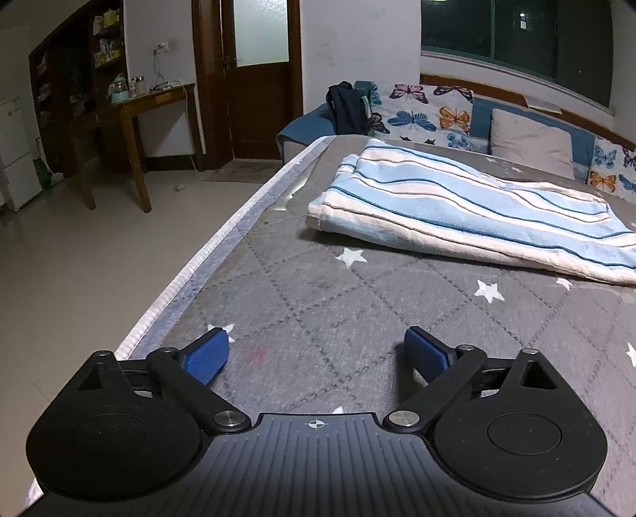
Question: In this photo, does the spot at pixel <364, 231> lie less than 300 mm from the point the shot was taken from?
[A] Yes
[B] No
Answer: A

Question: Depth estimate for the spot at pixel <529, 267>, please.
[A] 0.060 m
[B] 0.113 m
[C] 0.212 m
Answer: C

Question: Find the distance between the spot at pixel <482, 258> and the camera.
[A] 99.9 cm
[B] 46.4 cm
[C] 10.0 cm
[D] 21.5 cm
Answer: D

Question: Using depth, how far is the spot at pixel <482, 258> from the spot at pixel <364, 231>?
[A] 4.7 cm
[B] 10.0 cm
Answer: B

